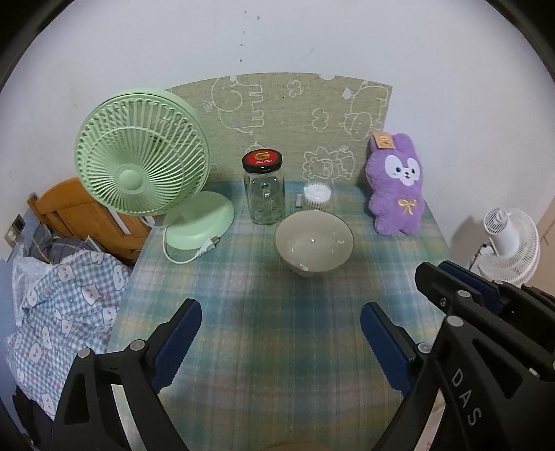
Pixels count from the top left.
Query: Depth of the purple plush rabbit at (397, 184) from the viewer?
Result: about 36.5 centimeters
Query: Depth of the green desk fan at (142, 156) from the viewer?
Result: about 20.5 centimeters
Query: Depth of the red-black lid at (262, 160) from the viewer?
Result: about 34.8 centimeters
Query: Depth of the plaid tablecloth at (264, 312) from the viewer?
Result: about 32.5 centimeters
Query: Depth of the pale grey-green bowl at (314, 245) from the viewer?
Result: about 36.8 centimeters
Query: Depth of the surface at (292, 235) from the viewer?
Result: about 35.9 centimeters
